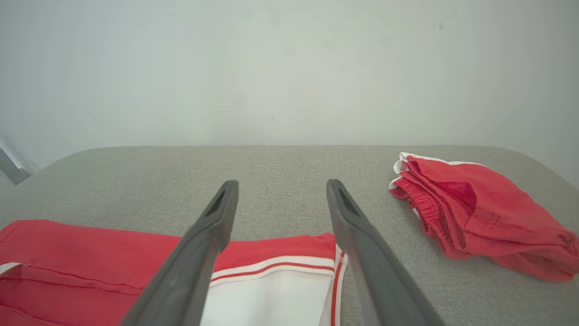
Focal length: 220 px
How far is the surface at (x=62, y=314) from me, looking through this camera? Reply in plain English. I'd estimate 0.199 metres.
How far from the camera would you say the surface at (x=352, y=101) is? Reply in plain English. It's roughly 0.561 metres from the lens.
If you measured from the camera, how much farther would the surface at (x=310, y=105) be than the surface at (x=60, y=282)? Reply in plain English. It's 0.363 metres deeper.
